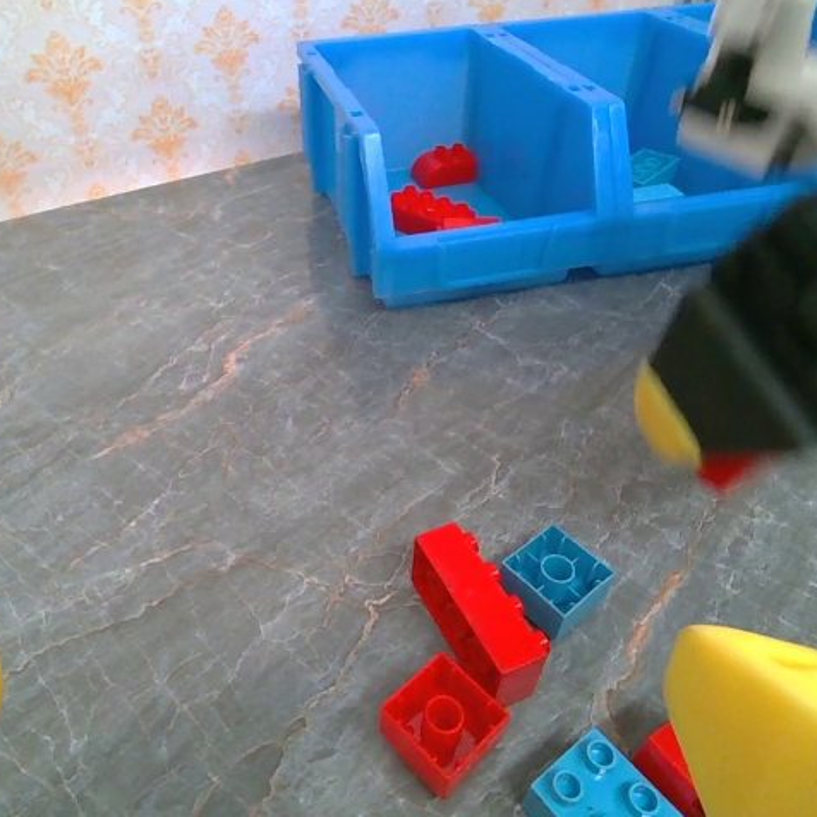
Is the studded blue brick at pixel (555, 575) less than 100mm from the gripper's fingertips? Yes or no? No
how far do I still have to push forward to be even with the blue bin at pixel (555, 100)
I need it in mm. 408mm
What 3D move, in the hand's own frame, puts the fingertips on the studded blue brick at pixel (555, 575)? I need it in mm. Right 91mm, then down 109mm, then forward 148mm
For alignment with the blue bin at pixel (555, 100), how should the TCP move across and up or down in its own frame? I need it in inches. Right 5.6in, then up 2.4in
